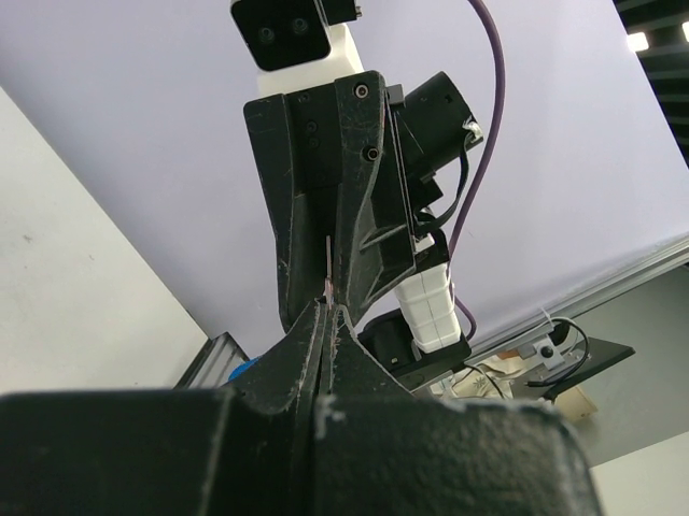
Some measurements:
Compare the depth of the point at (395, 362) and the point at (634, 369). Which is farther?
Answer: point at (634, 369)
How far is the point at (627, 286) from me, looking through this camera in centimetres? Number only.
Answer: 78.1
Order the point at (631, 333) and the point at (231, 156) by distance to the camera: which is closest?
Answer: point at (231, 156)
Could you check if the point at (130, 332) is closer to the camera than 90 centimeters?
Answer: yes
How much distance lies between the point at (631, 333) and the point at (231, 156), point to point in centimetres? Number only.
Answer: 292.2
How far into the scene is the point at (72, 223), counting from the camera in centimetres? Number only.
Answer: 70.2
